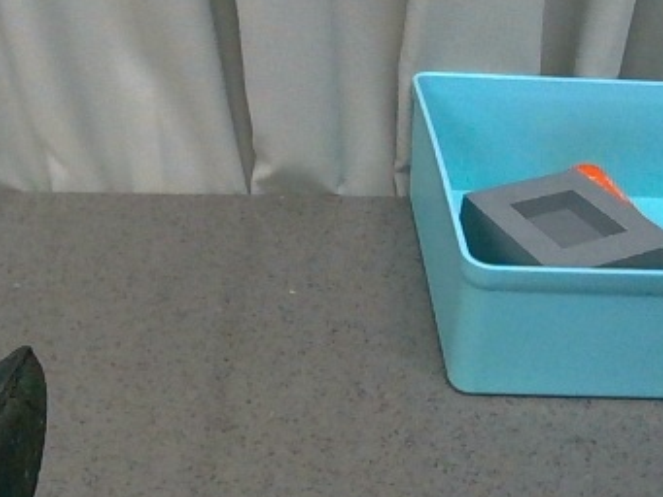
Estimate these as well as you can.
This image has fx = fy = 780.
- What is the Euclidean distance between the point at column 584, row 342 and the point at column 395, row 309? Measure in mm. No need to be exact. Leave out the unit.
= 132
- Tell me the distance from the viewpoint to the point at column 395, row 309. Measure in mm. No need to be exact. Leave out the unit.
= 522
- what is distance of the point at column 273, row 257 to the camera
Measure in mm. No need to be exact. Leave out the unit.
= 561
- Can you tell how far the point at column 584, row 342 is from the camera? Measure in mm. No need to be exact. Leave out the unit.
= 430
